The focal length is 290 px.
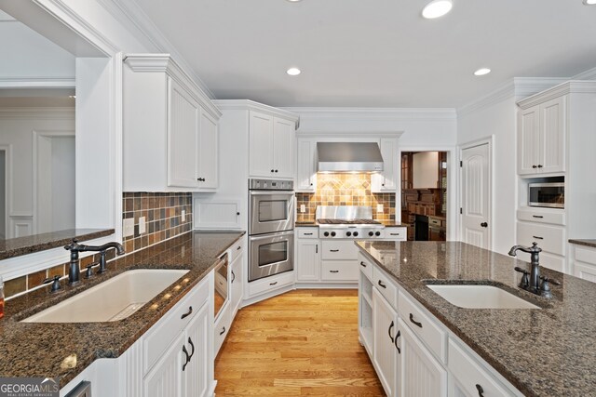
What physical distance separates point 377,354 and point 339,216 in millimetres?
2696

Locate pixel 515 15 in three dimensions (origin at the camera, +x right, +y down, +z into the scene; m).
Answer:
(1.62, -1.36, 2.15)

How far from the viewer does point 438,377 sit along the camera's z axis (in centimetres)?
113

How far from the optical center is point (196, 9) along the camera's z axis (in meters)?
2.09

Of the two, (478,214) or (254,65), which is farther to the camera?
(478,214)

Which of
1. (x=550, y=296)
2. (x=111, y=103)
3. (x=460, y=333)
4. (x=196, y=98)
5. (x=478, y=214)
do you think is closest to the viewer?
(x=460, y=333)

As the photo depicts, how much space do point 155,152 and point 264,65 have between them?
5.22 ft

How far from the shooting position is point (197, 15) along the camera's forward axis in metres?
2.15

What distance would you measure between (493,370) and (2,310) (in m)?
1.59

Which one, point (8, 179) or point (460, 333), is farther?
point (8, 179)

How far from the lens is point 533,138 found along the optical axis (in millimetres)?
3176

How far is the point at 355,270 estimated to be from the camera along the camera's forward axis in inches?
160

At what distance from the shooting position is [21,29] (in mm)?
1991

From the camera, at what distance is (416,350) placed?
135cm

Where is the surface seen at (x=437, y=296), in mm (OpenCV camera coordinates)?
(605, 425, 1256)

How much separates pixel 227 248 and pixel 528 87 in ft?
12.5

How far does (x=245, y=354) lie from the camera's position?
2449 mm

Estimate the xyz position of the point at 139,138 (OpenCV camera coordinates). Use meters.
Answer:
(-1.10, -0.41, 2.00)

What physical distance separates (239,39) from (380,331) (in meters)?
2.56

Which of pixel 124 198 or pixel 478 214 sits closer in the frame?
pixel 124 198

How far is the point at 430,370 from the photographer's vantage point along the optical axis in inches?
47.2

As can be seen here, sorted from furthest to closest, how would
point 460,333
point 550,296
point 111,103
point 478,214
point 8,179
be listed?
point 478,214, point 8,179, point 111,103, point 550,296, point 460,333

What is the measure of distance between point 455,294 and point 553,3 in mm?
2164
